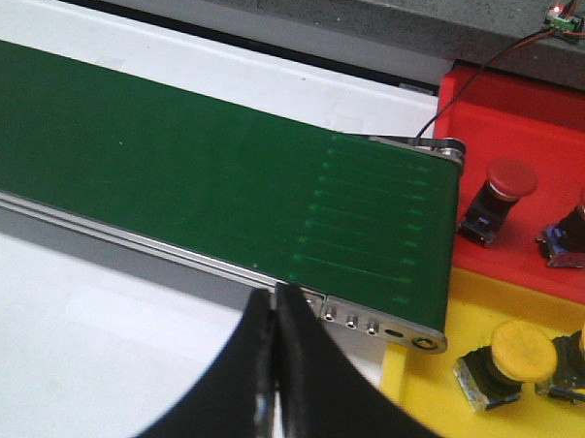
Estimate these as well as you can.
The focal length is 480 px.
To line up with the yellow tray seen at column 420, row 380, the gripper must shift right.
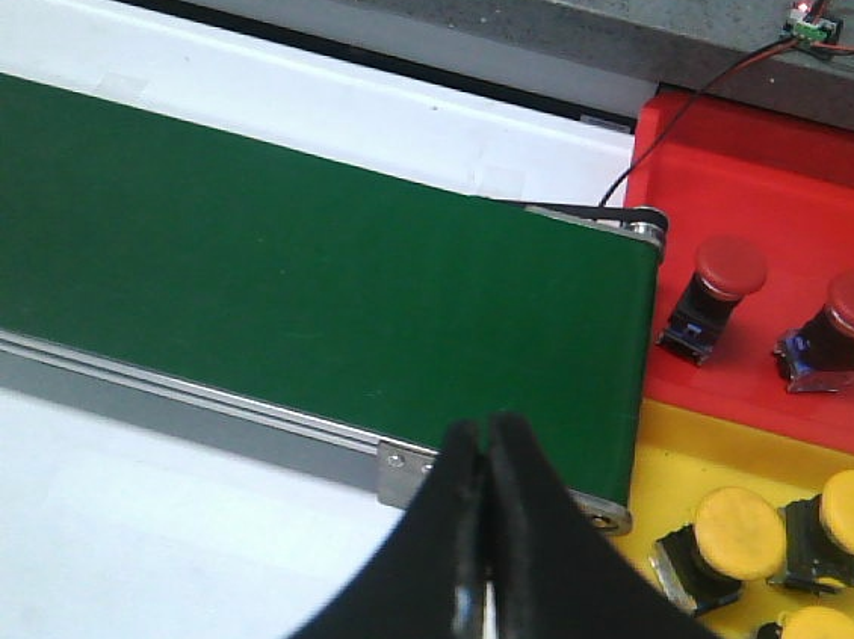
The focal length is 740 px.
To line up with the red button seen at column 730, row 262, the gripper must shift right.
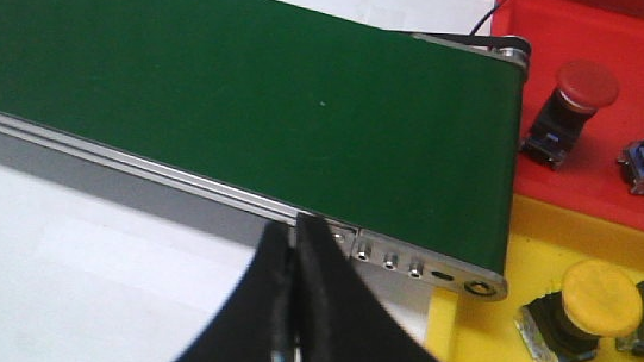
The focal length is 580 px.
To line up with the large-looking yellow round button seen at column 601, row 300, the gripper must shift right.
